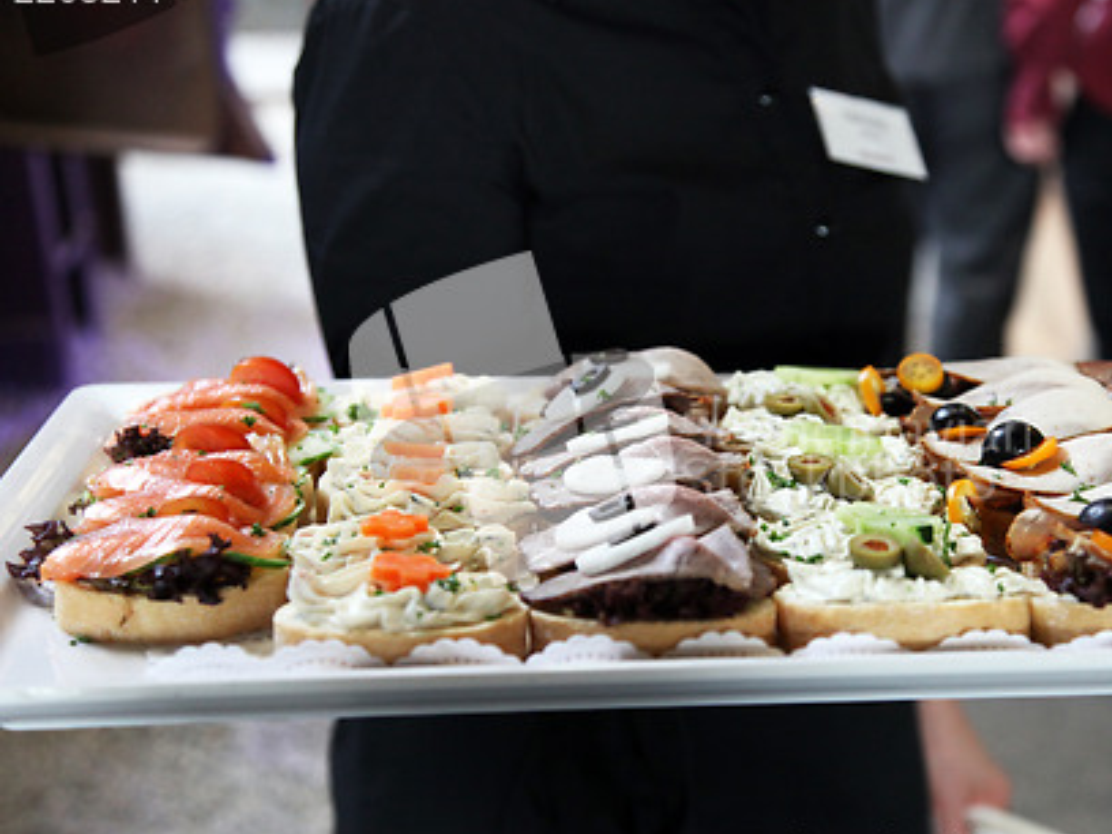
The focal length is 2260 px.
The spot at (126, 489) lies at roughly 114 cm from the camera.
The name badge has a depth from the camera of 144 cm.
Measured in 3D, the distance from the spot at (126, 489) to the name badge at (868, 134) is 54 cm.
